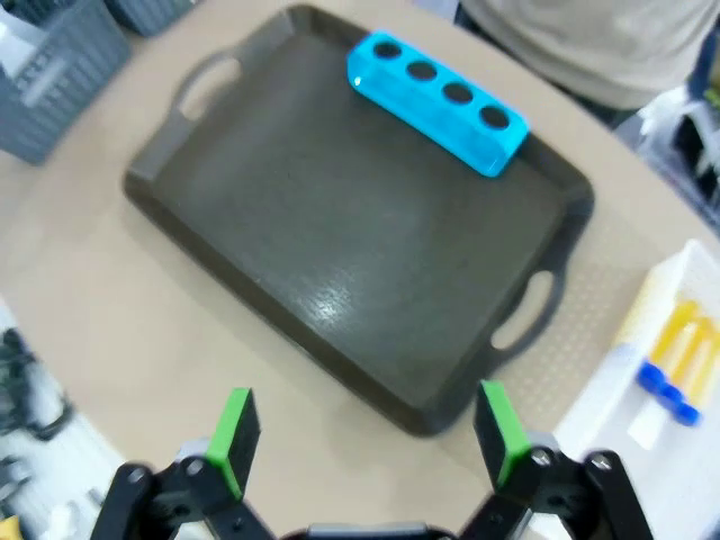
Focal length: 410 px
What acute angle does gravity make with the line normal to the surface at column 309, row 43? approximately 1°
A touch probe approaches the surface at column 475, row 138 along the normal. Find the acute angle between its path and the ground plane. approximately 6°
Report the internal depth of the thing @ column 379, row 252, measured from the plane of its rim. approximately 21 millimeters
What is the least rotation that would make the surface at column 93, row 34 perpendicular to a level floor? approximately 5°
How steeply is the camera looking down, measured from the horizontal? approximately 79°
